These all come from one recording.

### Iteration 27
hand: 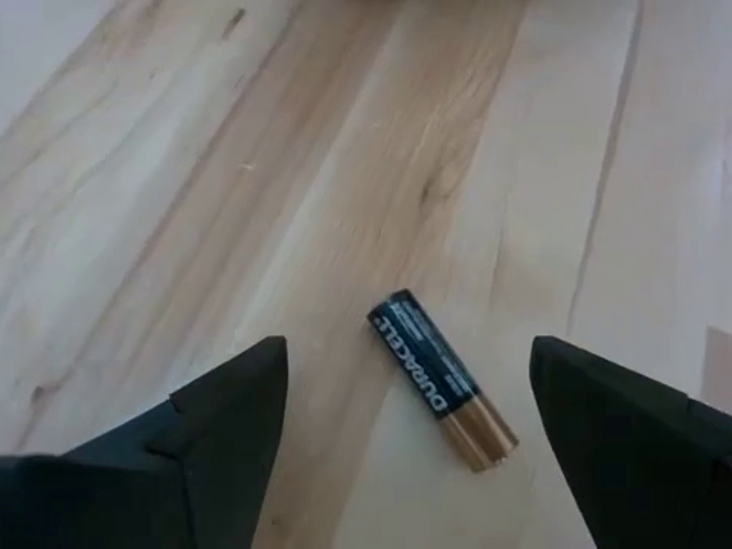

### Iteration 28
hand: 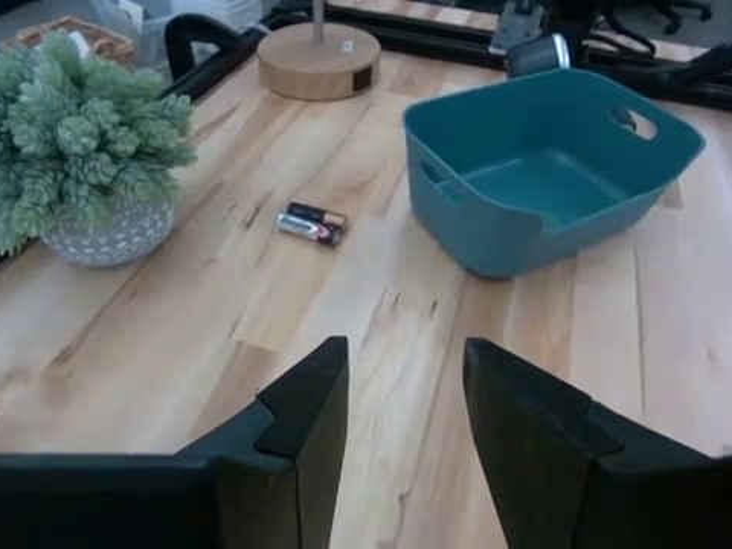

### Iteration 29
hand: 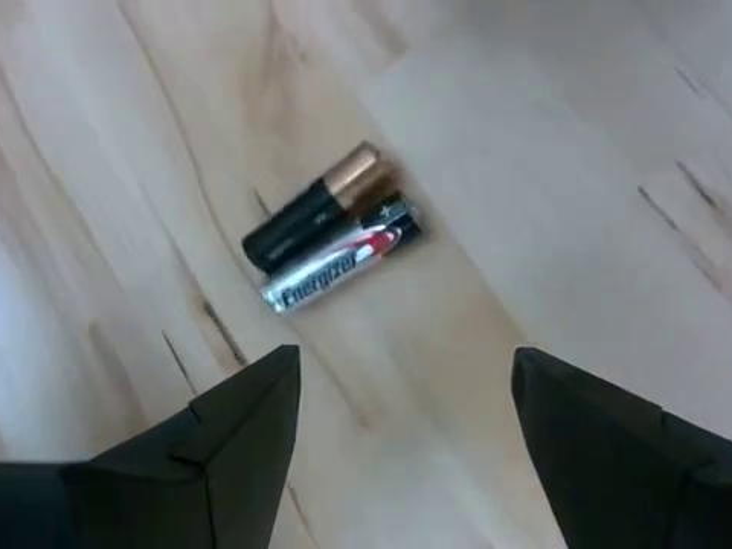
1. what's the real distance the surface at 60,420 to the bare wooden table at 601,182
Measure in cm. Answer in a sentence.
The bare wooden table at 601,182 lies at a distance from the surface at 60,420 of about 19.9 centimetres.
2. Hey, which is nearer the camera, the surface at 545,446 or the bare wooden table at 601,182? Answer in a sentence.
Comparing the surface at 545,446 with the bare wooden table at 601,182, the nearer to the camera is the surface at 545,446.
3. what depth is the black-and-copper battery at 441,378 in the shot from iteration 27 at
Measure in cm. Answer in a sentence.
The black-and-copper battery at 441,378 in the shot from iteration 27 appears at a camera distance of 12.2 centimetres.
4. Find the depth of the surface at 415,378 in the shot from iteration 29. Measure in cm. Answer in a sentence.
The depth of the surface at 415,378 in the shot from iteration 29 is 13.8 centimetres.
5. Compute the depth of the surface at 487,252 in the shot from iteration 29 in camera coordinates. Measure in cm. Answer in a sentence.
The z-distance from the camera to the surface at 487,252 in the shot from iteration 29 is 13.3 centimetres.
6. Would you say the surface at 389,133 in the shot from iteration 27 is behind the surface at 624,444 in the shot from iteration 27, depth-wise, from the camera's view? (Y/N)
Y
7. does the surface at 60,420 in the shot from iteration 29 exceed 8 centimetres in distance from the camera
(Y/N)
Y
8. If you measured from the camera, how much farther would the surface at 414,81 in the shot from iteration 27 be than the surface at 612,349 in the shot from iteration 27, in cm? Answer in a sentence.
The surface at 414,81 in the shot from iteration 27 is farther from the camera than the surface at 612,349 in the shot from iteration 27 by 2.6 centimetres.
